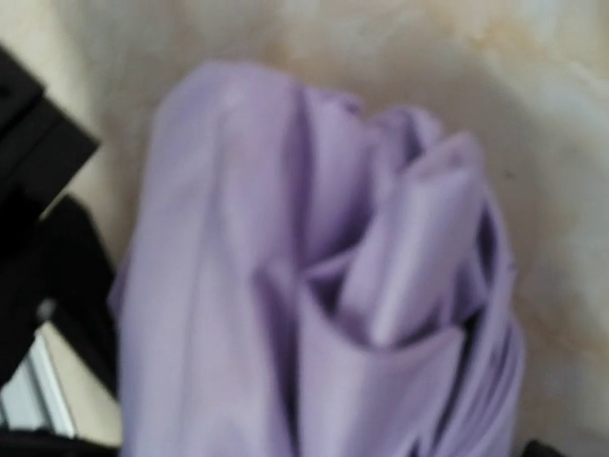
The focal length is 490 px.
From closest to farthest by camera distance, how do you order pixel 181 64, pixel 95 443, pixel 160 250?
pixel 160 250
pixel 95 443
pixel 181 64

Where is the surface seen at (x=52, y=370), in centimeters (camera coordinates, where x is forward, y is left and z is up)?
(16.6, 9.2, -5.3)

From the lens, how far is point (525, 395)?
96 millimetres

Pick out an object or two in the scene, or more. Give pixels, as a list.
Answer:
- umbrella (314, 286)

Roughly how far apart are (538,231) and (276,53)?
8.6 cm

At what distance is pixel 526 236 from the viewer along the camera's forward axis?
10.0cm

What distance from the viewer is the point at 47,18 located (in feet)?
0.649

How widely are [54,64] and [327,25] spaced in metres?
0.128

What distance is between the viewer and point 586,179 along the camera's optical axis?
96 millimetres

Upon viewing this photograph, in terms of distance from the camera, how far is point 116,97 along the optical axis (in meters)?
0.166

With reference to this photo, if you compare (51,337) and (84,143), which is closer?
(84,143)

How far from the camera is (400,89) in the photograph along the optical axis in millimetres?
118

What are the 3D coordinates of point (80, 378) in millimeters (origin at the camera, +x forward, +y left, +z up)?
(159, 77, -53)

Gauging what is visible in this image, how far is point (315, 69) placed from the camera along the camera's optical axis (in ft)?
0.425

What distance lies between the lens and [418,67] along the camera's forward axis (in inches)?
4.58

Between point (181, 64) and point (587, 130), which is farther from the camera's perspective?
point (181, 64)

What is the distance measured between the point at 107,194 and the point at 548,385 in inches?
5.71

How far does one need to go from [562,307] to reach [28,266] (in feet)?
0.363
